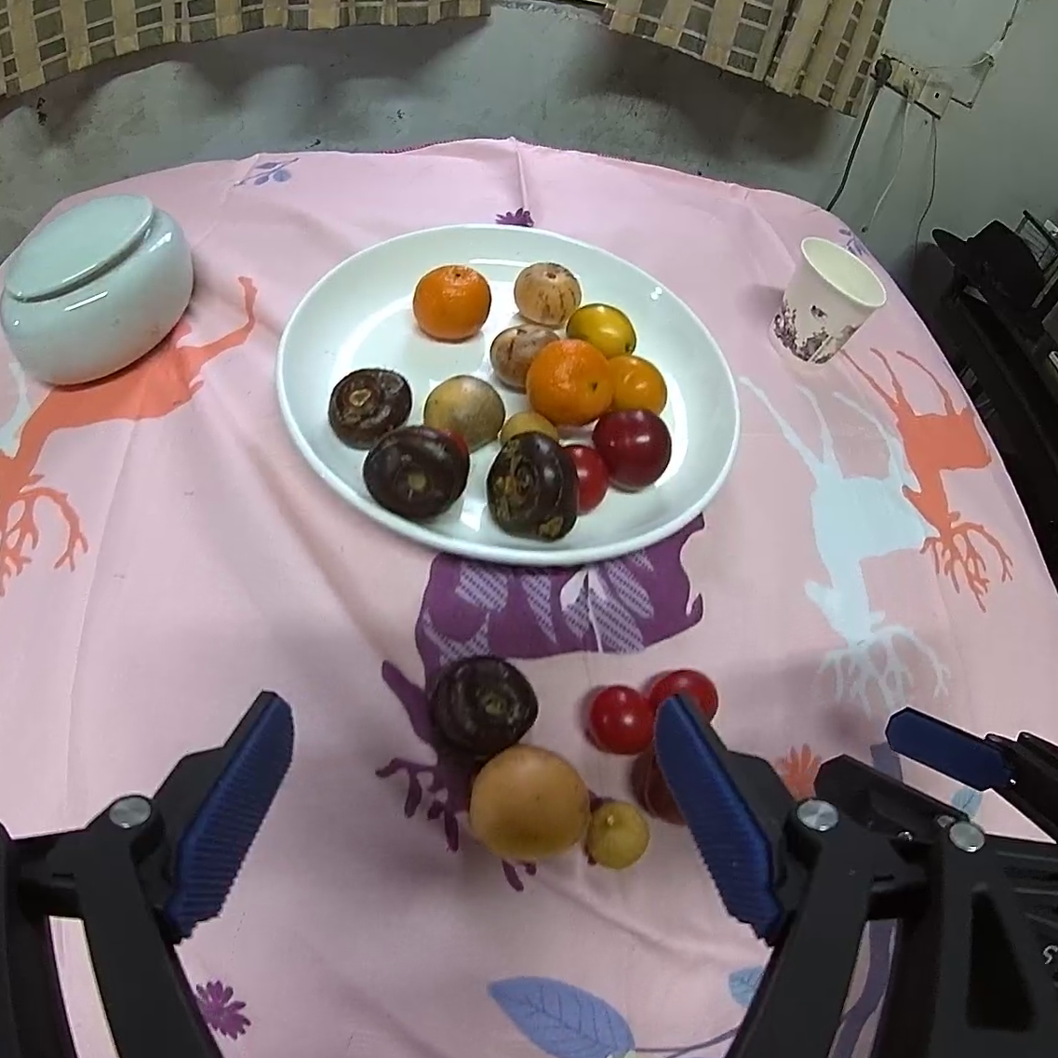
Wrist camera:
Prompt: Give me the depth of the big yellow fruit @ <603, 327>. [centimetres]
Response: 30.2 cm

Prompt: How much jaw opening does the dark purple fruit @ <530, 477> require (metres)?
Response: 0.041 m

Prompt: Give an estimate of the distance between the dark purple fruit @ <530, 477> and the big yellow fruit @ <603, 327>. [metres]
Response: 0.121 m

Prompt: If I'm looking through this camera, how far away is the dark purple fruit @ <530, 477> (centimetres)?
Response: 24.5 cm

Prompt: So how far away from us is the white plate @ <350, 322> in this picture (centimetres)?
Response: 32.0 cm

